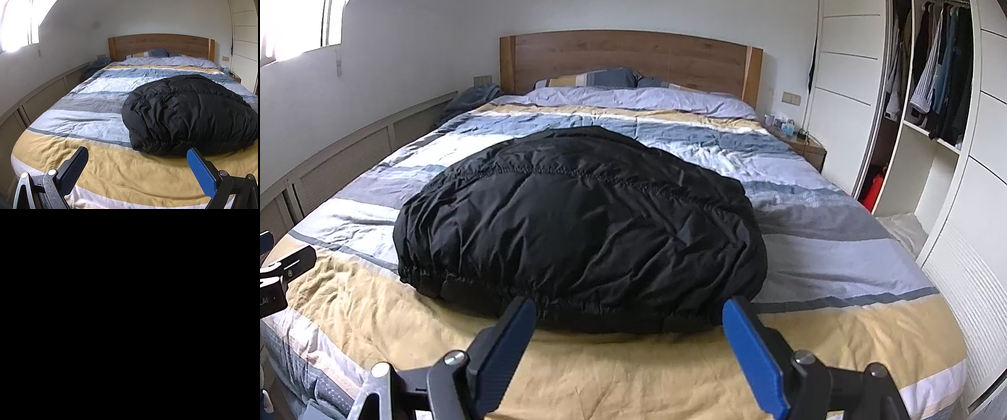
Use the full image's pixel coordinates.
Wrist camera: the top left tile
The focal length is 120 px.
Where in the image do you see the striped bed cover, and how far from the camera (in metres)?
[97,155], 0.326 metres

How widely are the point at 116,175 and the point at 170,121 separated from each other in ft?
0.668

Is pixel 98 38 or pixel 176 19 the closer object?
pixel 176 19

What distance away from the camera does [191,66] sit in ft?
4.382

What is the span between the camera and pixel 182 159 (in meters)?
0.279

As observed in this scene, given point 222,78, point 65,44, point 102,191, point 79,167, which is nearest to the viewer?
point 79,167

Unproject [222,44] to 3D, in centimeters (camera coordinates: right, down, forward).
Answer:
(165.1, -116.0, 139.2)

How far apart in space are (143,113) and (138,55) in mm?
1652

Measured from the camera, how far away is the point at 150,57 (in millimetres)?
1599

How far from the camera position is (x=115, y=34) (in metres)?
1.750

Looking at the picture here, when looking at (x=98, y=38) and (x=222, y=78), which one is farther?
(x=98, y=38)

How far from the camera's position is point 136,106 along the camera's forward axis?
35.6 cm

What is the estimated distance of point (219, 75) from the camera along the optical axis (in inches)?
39.82

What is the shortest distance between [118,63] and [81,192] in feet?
5.425

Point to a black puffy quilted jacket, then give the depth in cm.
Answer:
(190, 114), 27.2 cm

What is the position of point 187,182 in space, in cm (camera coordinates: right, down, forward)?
(14.4, 19.4, 21.4)

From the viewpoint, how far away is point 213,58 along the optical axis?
4.966 feet

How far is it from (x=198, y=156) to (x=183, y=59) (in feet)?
5.502

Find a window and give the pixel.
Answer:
(9, 18)

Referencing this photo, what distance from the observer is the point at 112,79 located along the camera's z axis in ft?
3.343
